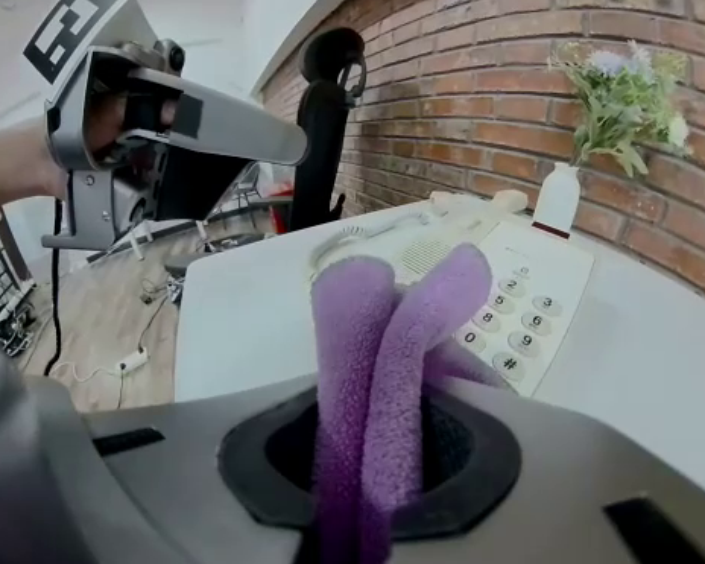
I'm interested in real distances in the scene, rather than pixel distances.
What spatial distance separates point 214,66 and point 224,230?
192.7cm

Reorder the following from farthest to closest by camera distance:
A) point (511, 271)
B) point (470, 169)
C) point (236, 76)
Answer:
point (236, 76), point (470, 169), point (511, 271)

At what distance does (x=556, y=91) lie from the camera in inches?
9.17

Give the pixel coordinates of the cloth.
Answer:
(380, 370)

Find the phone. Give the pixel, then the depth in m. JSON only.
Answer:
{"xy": [524, 286], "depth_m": 0.144}

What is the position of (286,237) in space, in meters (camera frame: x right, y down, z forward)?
(-0.104, -0.068, 0.350)

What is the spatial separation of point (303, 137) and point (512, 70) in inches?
19.85

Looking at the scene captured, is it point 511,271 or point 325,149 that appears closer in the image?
point 511,271

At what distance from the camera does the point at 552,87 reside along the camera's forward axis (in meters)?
0.235

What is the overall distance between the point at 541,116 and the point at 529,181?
13.5 centimetres

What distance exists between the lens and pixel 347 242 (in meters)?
0.323

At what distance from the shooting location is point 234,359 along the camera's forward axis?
178 millimetres

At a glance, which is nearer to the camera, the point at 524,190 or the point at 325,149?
the point at 524,190

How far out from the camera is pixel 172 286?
1.615 m

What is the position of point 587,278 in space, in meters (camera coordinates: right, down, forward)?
(0.181, 0.003, 0.127)

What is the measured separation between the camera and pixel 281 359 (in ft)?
0.581

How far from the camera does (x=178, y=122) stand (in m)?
0.082

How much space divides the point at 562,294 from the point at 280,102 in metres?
2.163

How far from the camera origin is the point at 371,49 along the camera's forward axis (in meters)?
0.559
